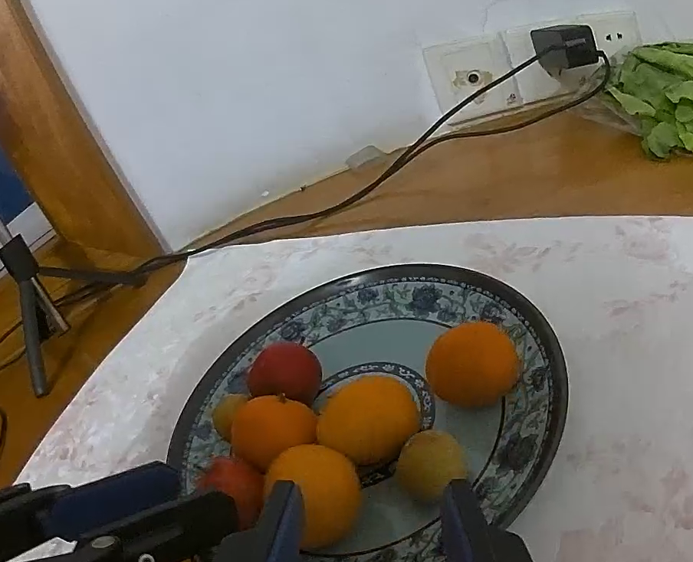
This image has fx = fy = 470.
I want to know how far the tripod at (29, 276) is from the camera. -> Around 40.0cm.
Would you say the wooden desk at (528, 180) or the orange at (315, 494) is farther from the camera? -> The wooden desk is farther.
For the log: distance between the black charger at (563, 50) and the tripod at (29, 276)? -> Estimated: 55.3cm.
